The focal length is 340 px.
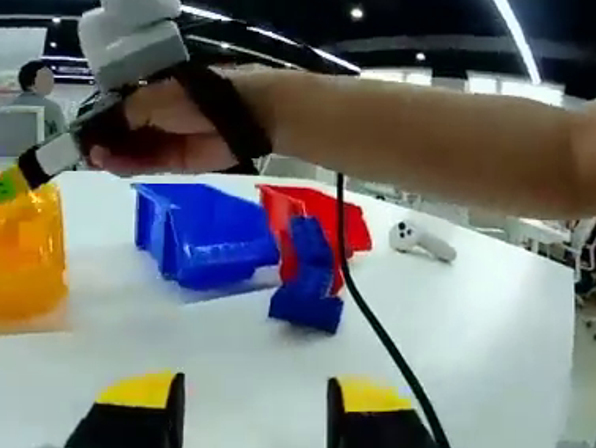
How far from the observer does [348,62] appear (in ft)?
16.70

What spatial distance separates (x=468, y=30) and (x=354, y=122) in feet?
13.82

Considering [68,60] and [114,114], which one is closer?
[114,114]

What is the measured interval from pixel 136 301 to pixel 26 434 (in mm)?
170

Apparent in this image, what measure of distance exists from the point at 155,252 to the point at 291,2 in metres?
4.04

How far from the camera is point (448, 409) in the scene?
19.7 centimetres

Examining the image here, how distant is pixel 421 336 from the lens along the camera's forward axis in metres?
0.30

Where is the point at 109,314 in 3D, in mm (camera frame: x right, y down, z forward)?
(-152, 75, 235)

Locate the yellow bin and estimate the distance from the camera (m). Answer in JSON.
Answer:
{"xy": [3, 252], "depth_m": 0.180}

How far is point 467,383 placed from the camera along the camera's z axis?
0.745 feet

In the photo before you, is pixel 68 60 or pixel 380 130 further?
pixel 68 60

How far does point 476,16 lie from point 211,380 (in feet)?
13.16

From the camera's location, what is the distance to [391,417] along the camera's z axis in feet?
0.25

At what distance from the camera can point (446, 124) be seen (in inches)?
6.87

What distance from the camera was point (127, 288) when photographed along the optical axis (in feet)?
0.93

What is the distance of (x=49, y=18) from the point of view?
3.04 metres

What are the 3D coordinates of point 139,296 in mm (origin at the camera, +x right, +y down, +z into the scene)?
(-142, 67, 274)
